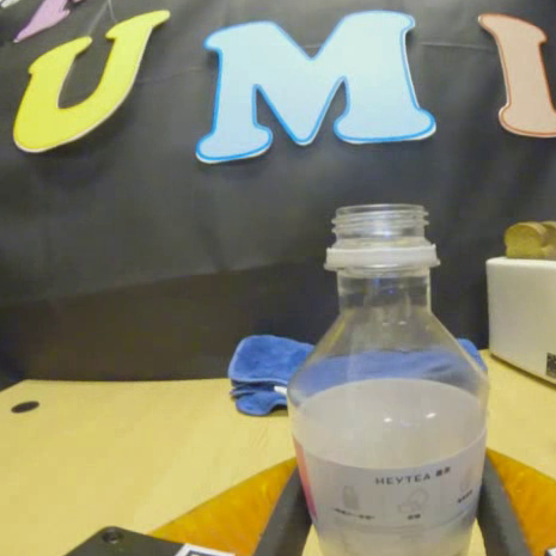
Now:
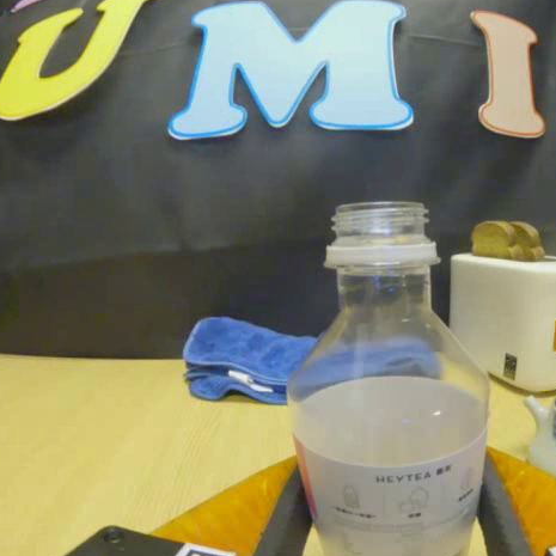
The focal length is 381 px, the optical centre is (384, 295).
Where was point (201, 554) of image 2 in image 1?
on the gripper
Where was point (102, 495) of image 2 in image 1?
hidden
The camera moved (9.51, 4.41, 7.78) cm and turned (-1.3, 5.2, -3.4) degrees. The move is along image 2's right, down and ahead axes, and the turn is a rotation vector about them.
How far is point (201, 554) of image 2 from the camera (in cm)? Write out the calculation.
Match in image 1: it moves with the camera, so can't triangulate
Estimated depth ≈ 6.2 cm
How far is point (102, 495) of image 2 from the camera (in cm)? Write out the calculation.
Match in image 1: hidden, so can't triangulate
Estimated depth ≈ 20.0 cm
